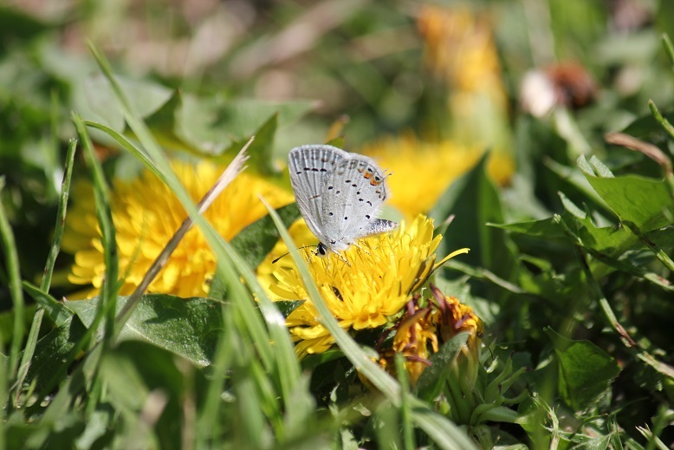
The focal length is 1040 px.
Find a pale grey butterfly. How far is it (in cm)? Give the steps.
Position in the image: (338, 195)
Edges: (304, 146), (366, 237)
Size in the image = sqrt((366 - 304)**2 + (237 - 146)**2) = 110 px
Actual size ~ 1.5 cm
Depth = focal length * actual size / size in the image = 1040 * 1.5 / 110 = 14.2 cm
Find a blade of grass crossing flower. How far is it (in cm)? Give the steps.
Position in the image: (214, 244)
Edges: (89, 43), (292, 384)
Size in the image = sqrt((292 - 89)**2 + (384 - 43)**2) = 397 px
Actual size ~ 4.6 cm
Depth = focal length * actual size / size in the image = 1040 * 4.6 / 397 = 12.1 cm
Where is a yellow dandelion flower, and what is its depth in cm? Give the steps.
Position in the image: (158, 225)
Edges: (67, 251), (287, 192)
Size in the image = sqrt((287 - 67)**2 + (251 - 192)**2) = 228 px
Actual size ~ 3.4 cm
Depth = focal length * actual size / size in the image = 1040 * 3.4 / 228 = 15.5 cm
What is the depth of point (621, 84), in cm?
23.1
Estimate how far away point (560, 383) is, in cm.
13.3
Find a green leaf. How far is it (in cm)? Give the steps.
Position in the image: (166, 323)
Edges: (68, 304), (218, 332)
Size in the image = sqrt((218 - 68)**2 + (332 - 304)**2) = 153 px
Actual size ~ 2.0 cm
Depth = focal length * actual size / size in the image = 1040 * 2.0 / 153 = 13.6 cm
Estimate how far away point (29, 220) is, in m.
0.171
